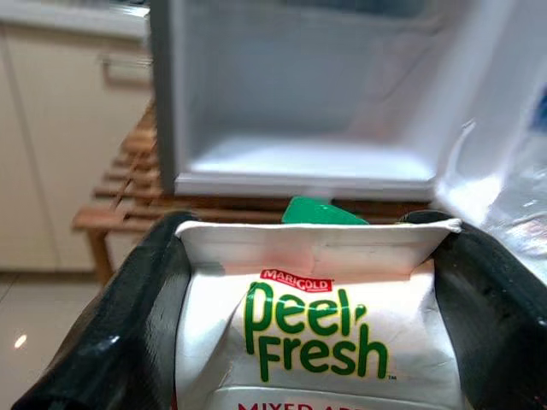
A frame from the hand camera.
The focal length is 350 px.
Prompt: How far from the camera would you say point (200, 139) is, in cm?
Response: around 47.6cm

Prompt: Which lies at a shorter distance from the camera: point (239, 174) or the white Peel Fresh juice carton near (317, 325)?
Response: the white Peel Fresh juice carton near (317, 325)

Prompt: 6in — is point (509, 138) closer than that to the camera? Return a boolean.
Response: false

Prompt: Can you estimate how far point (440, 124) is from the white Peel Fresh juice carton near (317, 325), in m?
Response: around 0.471m

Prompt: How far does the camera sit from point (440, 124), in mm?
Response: around 465mm

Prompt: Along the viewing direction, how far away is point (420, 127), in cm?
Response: around 50.8cm

